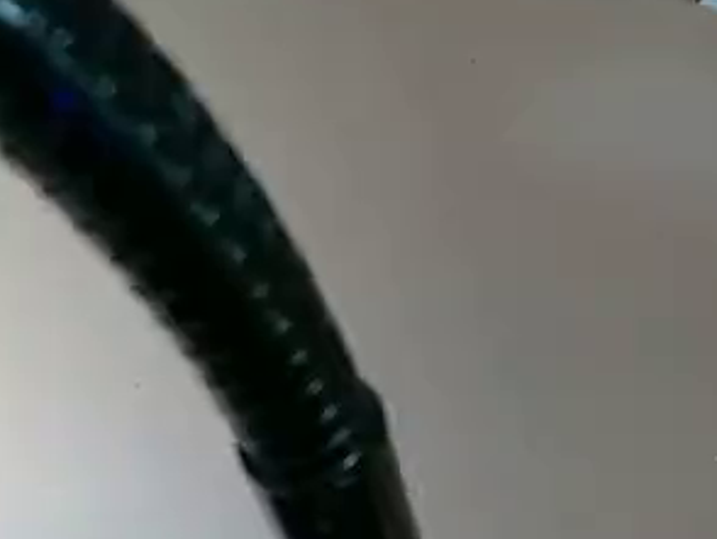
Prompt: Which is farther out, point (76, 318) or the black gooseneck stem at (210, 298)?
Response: Point (76, 318)

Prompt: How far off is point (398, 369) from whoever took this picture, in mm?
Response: 249 millimeters

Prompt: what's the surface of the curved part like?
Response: it's ribbed, with a row of little shiny highlights running along it.

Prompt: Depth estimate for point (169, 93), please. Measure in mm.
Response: 52 millimeters

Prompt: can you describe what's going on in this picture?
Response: a dark, ribbed, bendy tube curves in from the upper left and runs down to a smoother collar and straight section at the bottom. behind it is a plain, pale greyish surface with a few tiny dark specks. the whole shot is a bit blurry.

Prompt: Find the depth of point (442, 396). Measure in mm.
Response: 239 millimeters

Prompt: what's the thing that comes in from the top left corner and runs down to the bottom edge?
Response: it looks like a black flexible tube or hose, kind of like a gooseneck.

